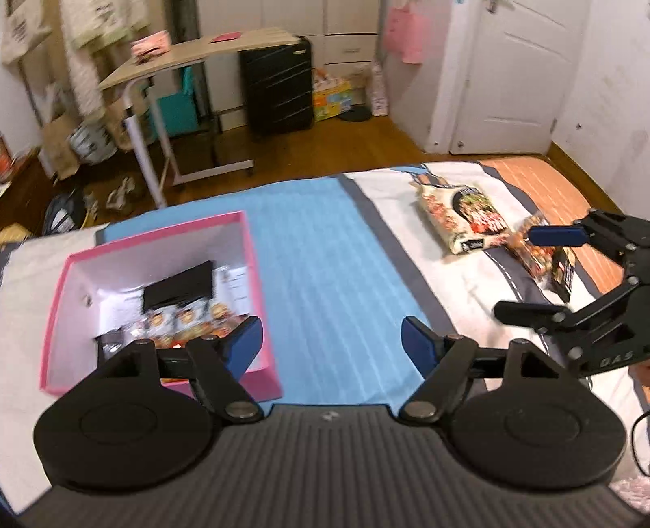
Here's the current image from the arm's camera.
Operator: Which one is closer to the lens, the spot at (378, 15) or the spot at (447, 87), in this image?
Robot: The spot at (447, 87)
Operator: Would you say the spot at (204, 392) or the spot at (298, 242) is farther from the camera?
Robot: The spot at (298, 242)
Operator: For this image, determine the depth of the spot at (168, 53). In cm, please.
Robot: 73.1 centimetres
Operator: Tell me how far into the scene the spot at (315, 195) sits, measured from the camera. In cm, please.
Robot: 57.0 centimetres
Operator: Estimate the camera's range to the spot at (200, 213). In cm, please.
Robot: 53.0 centimetres
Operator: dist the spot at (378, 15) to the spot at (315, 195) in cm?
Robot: 159.9 centimetres
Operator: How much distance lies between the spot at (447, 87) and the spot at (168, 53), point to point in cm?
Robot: 120.0 centimetres
